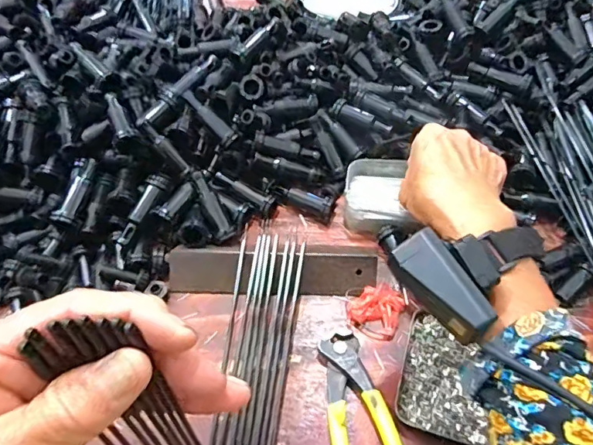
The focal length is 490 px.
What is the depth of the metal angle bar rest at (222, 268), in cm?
42.1
